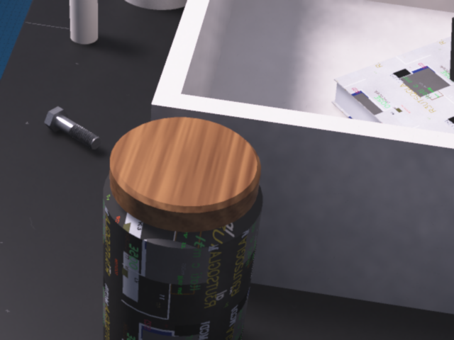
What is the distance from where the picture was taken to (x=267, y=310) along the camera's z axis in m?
0.501

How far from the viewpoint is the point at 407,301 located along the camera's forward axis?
1.675 ft

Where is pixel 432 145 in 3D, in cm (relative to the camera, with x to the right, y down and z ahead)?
(10.5, -1.3, 43.9)

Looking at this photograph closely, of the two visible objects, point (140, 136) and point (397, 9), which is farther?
point (397, 9)

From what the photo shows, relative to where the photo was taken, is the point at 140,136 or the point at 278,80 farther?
the point at 278,80

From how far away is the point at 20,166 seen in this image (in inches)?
22.92

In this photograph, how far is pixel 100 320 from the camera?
484 millimetres

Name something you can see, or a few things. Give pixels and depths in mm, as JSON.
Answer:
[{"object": "jar", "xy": [179, 231], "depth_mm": 368}]

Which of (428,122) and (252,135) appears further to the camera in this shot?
(428,122)

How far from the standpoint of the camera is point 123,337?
41.8 centimetres

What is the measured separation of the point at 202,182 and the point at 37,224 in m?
0.202

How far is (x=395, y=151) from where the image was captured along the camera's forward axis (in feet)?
1.456

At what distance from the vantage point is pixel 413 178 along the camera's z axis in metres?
0.454

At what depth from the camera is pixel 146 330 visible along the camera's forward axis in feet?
1.328

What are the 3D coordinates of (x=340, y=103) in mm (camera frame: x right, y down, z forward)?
(88, -51, 661)

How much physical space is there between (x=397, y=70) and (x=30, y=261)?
31.9 centimetres

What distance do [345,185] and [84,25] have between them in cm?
32.4

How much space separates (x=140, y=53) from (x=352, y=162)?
0.306 m
